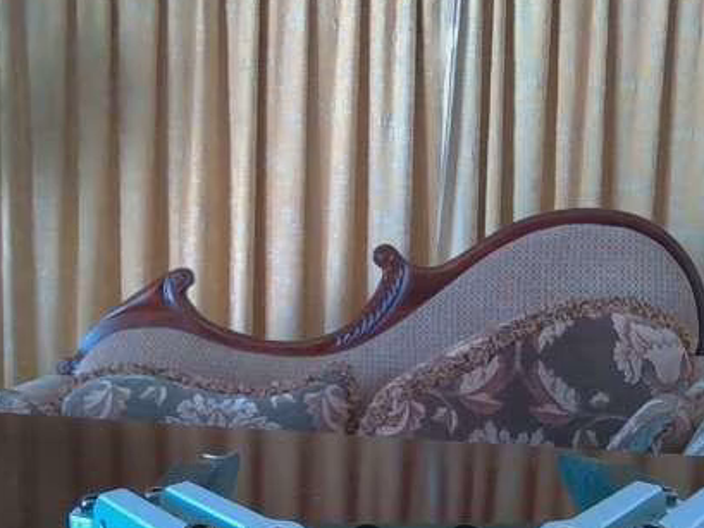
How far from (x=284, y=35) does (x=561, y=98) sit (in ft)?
3.10

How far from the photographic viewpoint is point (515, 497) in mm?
462

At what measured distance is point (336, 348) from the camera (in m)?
1.76

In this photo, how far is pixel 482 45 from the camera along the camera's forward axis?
2235mm

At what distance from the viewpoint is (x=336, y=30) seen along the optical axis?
2.29m

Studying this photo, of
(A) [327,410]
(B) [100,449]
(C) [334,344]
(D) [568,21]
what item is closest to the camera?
(B) [100,449]

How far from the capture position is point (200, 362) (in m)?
1.72

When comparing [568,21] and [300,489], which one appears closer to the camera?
[300,489]

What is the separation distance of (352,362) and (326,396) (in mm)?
157

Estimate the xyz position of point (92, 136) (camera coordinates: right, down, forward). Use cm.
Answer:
(-91.0, -44.4, 240.9)

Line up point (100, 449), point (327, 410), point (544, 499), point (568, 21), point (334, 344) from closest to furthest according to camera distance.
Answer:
point (544, 499), point (100, 449), point (327, 410), point (334, 344), point (568, 21)

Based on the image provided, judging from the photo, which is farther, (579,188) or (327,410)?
(579,188)

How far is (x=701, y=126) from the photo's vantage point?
7.080 feet

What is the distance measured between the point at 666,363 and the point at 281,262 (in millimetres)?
1315

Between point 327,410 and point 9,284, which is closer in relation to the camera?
point 327,410

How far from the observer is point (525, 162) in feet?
7.37

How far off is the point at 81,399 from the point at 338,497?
126.8 centimetres

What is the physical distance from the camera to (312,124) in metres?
2.30

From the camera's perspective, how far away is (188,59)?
7.742 feet

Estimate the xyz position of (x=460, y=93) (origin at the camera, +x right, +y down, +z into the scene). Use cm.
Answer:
(35.5, -55.4, 223.0)

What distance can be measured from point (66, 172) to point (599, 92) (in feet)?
6.06

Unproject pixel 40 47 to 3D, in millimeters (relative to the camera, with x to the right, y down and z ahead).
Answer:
(-1088, -756, 2419)

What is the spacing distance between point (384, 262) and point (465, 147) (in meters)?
0.68
